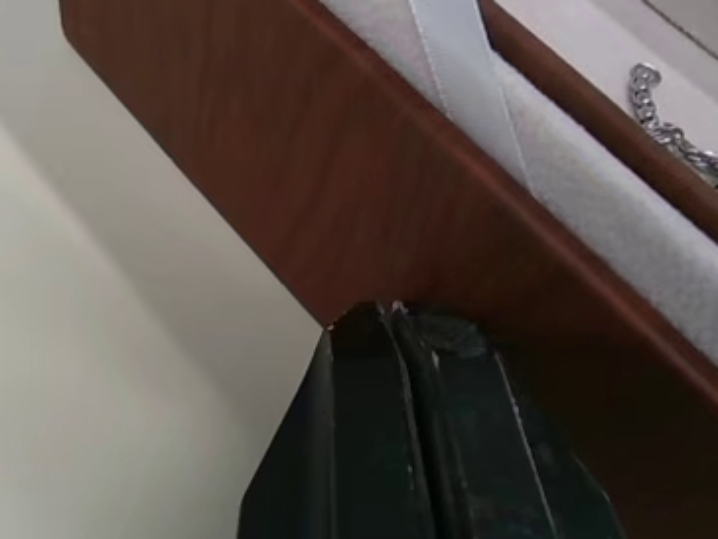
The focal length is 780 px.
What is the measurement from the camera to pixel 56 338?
11.6 cm

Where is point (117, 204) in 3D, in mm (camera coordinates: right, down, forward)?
(-41, -11, 131)

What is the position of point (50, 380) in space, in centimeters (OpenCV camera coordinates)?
(-4.5, 1.6, 11.3)

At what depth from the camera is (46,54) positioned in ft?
0.478

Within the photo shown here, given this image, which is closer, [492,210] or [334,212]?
[492,210]

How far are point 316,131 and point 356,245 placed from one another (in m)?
0.016

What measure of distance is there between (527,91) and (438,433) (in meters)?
0.034

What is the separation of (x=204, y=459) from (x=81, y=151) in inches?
2.37

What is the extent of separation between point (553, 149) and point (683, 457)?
1.28 inches

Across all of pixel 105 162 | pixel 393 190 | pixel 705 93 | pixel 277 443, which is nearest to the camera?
pixel 277 443

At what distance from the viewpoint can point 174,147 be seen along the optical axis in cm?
13.1

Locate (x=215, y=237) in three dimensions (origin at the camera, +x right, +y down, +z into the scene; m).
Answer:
(-0.024, -0.005, 0.132)

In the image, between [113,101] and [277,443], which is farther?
[113,101]

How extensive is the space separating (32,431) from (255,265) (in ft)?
0.142

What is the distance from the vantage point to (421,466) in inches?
2.53

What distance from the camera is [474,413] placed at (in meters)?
0.072

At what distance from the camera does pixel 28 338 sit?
0.115 meters

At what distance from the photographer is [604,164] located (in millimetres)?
74

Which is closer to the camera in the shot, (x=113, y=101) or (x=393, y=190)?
(x=393, y=190)

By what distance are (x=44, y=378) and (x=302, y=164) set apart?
50 mm

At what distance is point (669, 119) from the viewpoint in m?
0.166

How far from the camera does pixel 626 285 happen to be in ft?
0.248

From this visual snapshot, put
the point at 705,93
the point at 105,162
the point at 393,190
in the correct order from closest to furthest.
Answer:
the point at 393,190 < the point at 105,162 < the point at 705,93
